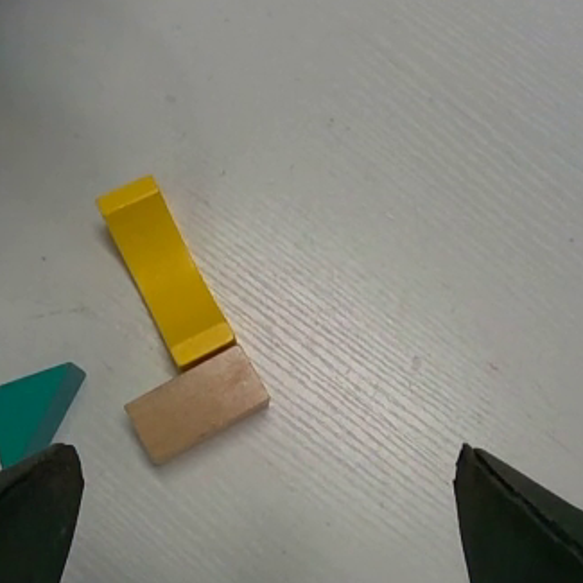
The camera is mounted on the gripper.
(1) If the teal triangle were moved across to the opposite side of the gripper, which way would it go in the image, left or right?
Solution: Right.
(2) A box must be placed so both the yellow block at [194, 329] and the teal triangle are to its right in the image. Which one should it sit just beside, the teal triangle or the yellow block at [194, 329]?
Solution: The teal triangle.
